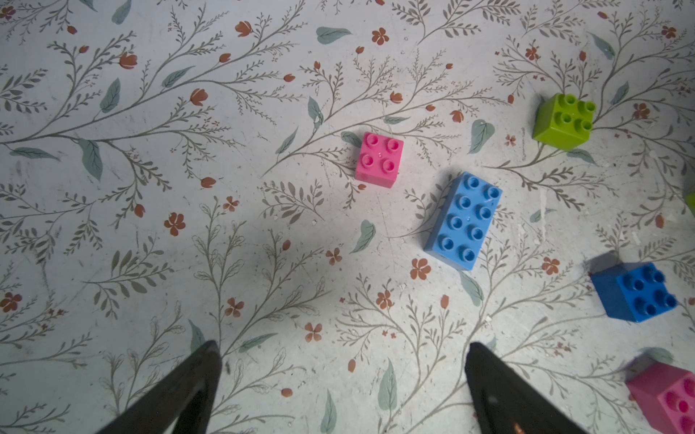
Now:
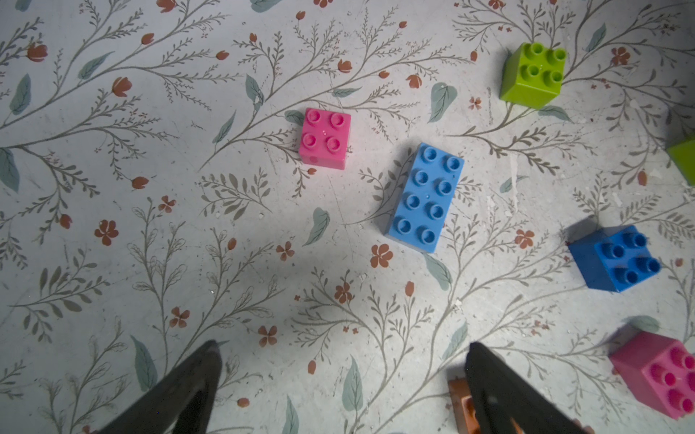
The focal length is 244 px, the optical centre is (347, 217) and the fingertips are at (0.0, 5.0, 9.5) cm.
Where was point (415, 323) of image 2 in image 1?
[448, 334]
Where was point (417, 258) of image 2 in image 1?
[453, 274]
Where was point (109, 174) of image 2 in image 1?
[181, 172]
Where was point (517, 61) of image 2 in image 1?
[551, 108]
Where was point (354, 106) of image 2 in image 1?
[403, 133]
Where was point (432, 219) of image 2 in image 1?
[473, 240]
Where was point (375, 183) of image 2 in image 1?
[418, 202]
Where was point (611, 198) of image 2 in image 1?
[631, 237]
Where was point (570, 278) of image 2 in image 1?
[591, 306]
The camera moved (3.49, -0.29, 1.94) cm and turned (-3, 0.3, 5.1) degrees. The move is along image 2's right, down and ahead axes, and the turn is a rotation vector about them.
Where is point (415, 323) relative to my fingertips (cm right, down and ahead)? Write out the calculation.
Same point in image 1: (448, 334)
Lens distortion: small
With the camera's turn undone = (448, 334) rotated by (3, -0.3, -5.1) degrees = (453, 309)
Shift in x = 453 - 415 = 38 px
Pixels from centre = 453 - 347 = 106 px
Depth = (focal length × move right - pixels from centre × move ahead) / shift = (244 × 3.49 - 106 × 1.94) / 38 = (851.56 - 205.64) / 38 = 645.92 / 38 = 17.0 cm
Right of the camera ≈ 4.7 cm
Down from the camera ≈ 6.9 cm
From the fingertips = (right, down, depth) - fingertips = (4.7, 6.9, 17.0) - (0.0, 5.0, 9.5) = (4.7, 1.9, 7.5) cm
If I closed now, would that point be between the fingertips? no
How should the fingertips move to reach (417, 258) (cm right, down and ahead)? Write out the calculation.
Same point in image 1: (453, 274)
Lens distortion: small
With the camera's turn undone = (453, 274) rotated by (3, -0.3, -5.1) degrees = (454, 251)
Shift in x = 454 - 417 = 37 px
Pixels from centre = 454 - 347 = 107 px
Depth = (focal length × move right - pixels from centre × move ahead) / shift = (244 × 3.49 - 107 × 1.94) / 37 = (851.56 - 207.58) / 37 = 643.98 / 37 = 17.4 cm
Right of the camera ≈ 5.0 cm
Down from the camera ≈ 2.7 cm
From the fingertips = (right, down, depth) - fingertips = (5.0, 2.7, 17.4) - (0.0, 5.0, 9.5) = (5.0, -2.3, 7.9) cm
If I closed now, would that point be between the fingertips? no
